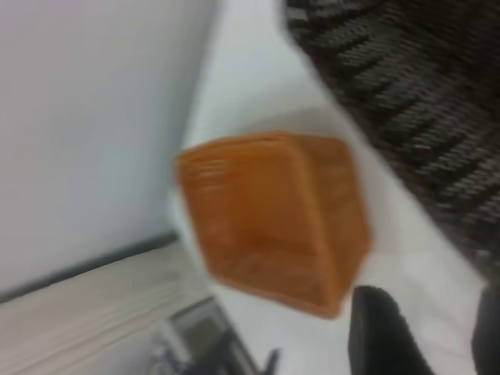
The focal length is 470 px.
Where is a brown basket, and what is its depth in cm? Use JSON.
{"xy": [273, 198], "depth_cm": 63.8}
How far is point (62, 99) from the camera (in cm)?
62.0
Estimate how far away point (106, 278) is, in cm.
117.2
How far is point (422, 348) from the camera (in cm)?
51.1
